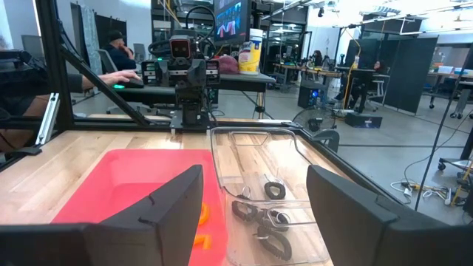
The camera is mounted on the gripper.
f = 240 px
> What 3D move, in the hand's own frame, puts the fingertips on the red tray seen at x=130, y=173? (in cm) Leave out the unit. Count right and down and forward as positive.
-20.4, 16.8, 29.3
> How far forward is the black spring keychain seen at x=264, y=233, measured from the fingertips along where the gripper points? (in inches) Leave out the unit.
7.4
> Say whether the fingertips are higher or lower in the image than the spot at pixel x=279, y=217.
higher
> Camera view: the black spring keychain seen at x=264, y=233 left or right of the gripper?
right
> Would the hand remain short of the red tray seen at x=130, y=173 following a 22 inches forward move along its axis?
no
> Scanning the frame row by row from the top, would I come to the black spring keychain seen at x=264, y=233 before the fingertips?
no
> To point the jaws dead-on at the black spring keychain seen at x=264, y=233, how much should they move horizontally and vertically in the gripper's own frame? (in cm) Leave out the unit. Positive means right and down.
3.6, 20.9
